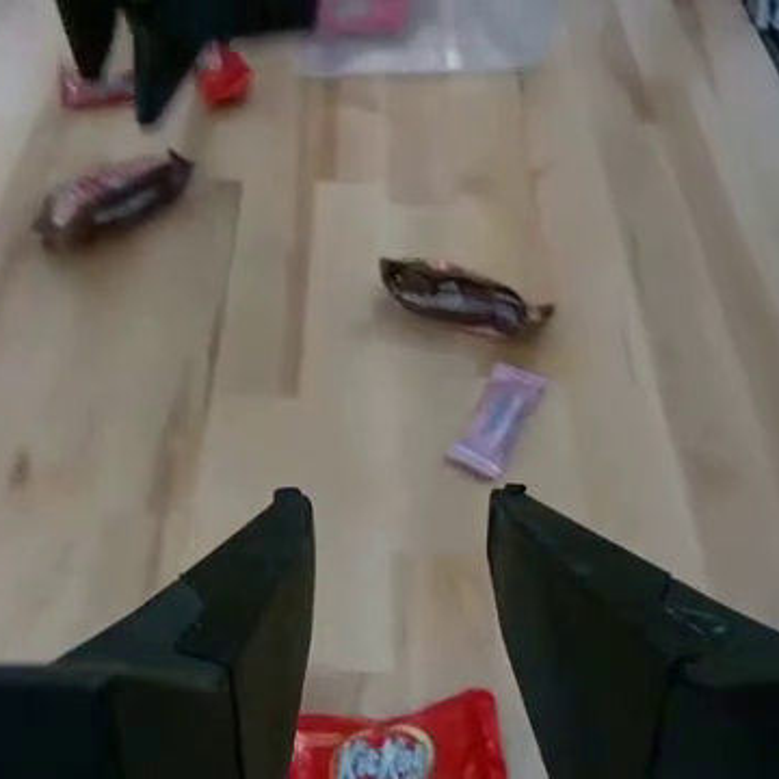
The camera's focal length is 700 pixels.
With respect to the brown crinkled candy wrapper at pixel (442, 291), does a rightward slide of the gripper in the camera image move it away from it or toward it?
toward it
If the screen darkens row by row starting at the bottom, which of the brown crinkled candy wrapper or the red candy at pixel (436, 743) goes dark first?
the red candy
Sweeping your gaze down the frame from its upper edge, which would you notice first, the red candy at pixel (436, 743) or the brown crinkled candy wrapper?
the brown crinkled candy wrapper
